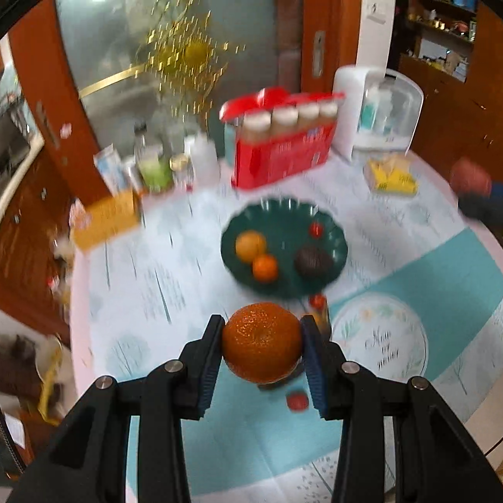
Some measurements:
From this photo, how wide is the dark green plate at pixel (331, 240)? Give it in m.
0.240m
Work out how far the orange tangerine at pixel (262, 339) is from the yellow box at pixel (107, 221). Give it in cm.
52.2cm
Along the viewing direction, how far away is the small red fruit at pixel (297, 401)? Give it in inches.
11.4in
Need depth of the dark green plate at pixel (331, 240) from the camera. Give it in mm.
452mm
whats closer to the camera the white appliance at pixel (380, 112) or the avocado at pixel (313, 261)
the avocado
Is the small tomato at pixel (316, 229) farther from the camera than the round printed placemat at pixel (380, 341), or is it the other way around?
the small tomato
